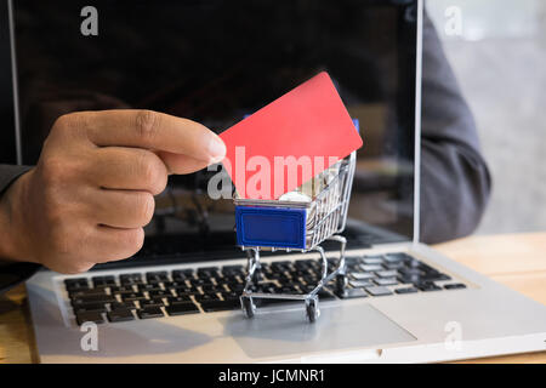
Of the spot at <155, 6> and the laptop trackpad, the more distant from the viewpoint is the spot at <155, 6>.
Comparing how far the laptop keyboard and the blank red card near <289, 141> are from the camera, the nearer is the blank red card.
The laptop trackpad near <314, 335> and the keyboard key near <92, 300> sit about 15.0 cm from each other.
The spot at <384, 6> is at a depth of 73.9 cm.
